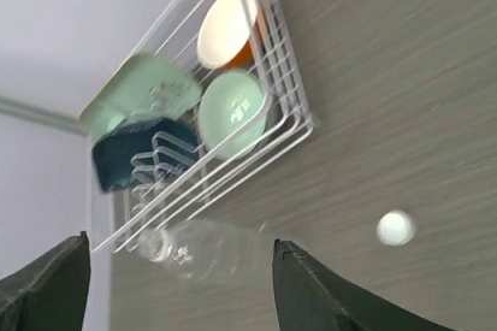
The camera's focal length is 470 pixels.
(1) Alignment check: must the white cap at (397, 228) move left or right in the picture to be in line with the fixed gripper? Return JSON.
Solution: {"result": "left"}
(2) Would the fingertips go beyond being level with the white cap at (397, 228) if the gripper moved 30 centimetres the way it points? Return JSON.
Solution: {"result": true}
